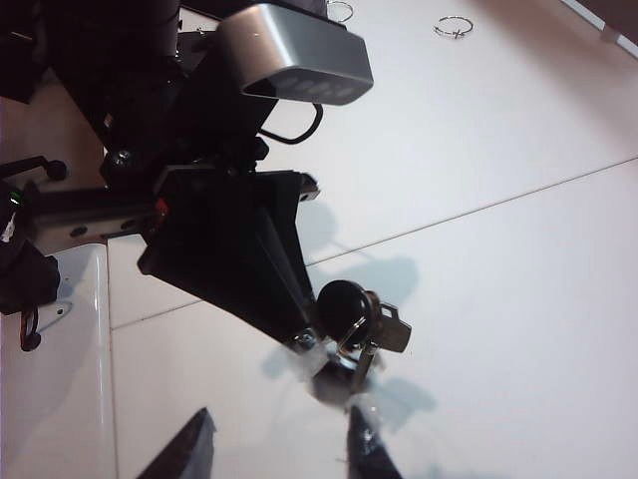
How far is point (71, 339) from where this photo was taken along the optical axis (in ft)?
1.483

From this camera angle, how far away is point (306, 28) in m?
0.153

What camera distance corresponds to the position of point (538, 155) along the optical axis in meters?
0.523

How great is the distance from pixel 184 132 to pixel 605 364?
38.1 centimetres

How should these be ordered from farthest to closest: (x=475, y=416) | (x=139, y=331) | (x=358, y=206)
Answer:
1. (x=358, y=206)
2. (x=139, y=331)
3. (x=475, y=416)

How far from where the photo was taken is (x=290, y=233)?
22.0 centimetres

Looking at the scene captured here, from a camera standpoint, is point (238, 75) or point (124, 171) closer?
point (238, 75)

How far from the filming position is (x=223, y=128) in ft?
0.646

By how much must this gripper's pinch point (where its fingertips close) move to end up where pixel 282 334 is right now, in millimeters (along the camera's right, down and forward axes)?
(-10, 6, 105)

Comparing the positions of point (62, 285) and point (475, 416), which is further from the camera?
point (62, 285)

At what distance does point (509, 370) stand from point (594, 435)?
7.4 cm

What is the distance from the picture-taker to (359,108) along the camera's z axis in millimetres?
606

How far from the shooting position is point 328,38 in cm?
16.1

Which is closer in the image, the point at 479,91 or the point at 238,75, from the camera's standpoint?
the point at 238,75

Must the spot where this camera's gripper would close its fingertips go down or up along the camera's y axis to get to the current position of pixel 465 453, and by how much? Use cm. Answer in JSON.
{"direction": "down", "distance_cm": 13.0}

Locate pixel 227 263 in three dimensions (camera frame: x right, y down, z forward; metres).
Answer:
(-0.042, 0.011, 0.196)

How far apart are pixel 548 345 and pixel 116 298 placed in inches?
16.55

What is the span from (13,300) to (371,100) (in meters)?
0.474

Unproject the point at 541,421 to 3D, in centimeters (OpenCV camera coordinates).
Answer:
(17.2, 14.5, 36.1)

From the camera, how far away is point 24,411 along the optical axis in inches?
16.30

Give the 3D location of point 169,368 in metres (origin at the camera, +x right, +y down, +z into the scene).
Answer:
(-0.144, 0.121, 0.422)

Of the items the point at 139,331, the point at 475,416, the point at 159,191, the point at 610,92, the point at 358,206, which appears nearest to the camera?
the point at 159,191

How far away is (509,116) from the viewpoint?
0.564m

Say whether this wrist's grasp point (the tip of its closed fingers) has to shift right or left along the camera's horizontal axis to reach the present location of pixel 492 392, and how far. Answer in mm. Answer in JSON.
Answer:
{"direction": "right", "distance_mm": 148}

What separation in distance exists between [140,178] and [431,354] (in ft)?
0.991

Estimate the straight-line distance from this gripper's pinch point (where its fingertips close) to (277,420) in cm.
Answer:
31.3

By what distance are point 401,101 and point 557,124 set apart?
0.192 metres
